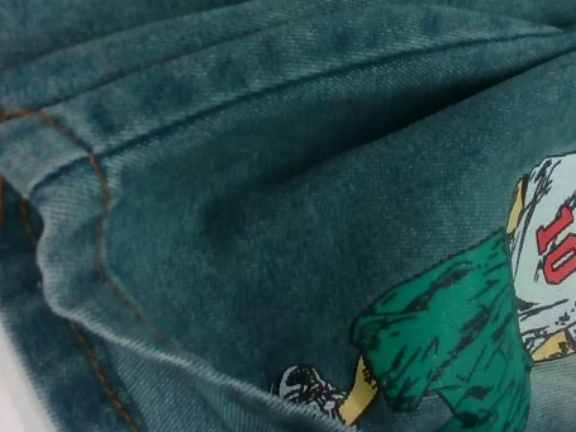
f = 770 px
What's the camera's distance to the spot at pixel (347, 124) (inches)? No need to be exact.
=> 7
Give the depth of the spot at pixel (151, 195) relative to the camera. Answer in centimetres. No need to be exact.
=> 16
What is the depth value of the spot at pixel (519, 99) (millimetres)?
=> 197
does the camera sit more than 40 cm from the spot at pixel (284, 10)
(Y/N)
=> N
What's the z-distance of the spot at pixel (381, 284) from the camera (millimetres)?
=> 180
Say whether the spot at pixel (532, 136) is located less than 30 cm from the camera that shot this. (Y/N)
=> Y
